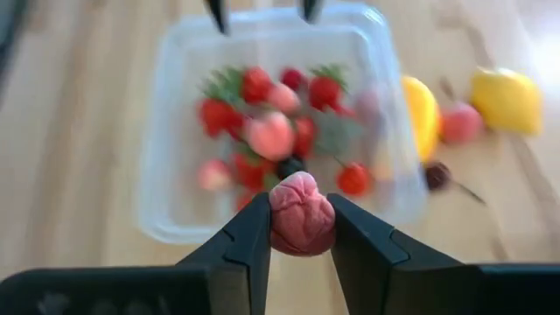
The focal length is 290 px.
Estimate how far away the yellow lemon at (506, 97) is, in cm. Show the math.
True size ≈ 4.7 cm
Endpoints: (503, 130), (509, 70)
Apparent size = sqrt((509 - 503)^2 + (130 - 70)^2) = 60 px
Depth = focal length * true size / apparent size = 290 * 4.7 / 60 = 22.7 cm
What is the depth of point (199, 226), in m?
0.230
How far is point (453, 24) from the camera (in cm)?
28.4
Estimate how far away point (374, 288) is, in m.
0.068
